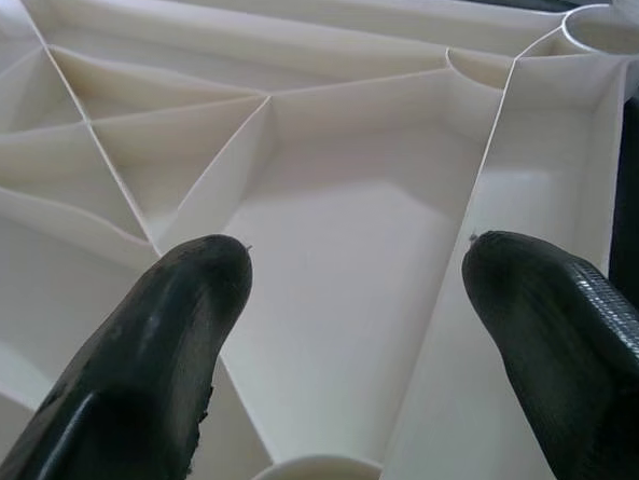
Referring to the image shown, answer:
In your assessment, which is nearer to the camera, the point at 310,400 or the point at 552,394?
the point at 552,394

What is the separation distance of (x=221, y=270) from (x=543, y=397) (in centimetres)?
6.0

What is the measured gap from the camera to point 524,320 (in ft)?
0.253

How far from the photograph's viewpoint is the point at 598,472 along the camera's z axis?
6.1cm

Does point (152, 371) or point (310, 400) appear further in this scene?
point (310, 400)

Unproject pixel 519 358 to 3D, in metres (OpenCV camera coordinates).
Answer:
(0.036, 0.021, 0.079)

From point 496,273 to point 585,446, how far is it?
3.3cm

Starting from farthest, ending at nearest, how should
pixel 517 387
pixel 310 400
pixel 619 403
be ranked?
pixel 310 400
pixel 517 387
pixel 619 403

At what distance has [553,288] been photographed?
0.070 m

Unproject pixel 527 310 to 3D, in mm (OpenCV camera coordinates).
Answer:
(36, 12, 76)

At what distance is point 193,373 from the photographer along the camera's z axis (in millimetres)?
69

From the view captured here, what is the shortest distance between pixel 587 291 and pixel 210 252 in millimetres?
64

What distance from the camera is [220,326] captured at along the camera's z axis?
85mm

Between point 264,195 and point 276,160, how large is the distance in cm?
2.4

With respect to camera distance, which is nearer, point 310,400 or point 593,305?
point 593,305

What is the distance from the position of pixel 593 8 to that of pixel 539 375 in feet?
0.875

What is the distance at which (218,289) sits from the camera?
0.082 meters

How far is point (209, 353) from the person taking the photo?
7.9 cm

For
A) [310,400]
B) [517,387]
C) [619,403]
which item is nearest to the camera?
[619,403]

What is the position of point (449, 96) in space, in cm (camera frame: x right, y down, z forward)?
(6.5, -7.1, 21.5)

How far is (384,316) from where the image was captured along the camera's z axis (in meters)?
0.158

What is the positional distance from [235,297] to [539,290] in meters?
0.057

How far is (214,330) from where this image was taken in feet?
0.270
